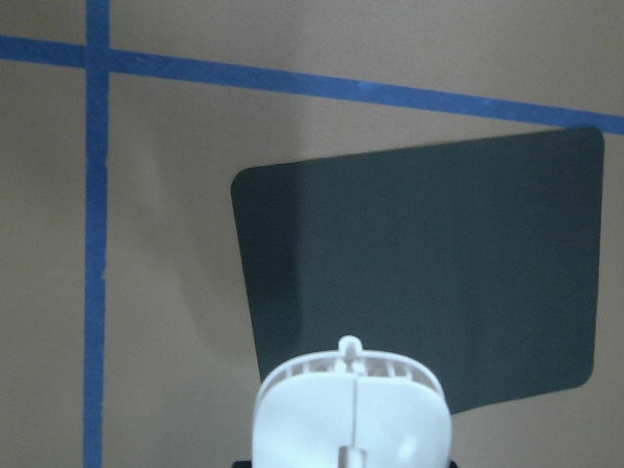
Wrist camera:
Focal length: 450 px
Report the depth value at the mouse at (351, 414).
approx. 5.1in

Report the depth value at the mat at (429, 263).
approx. 10.0in

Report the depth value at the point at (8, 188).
approx. 8.4in

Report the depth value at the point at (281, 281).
approx. 9.6in

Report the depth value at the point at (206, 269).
approx. 9.3in

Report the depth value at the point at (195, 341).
approx. 9.6in

